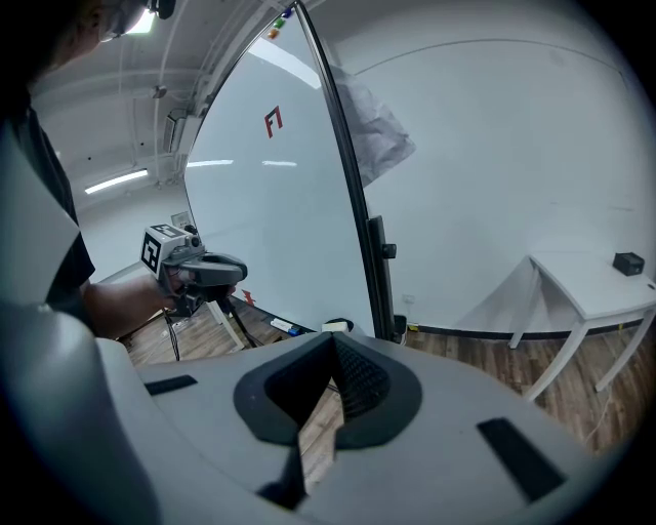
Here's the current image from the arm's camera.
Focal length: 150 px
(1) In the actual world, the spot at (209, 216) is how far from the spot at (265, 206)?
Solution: 532 mm
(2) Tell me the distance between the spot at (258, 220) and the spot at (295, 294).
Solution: 236 mm
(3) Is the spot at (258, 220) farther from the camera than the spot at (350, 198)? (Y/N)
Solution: Y
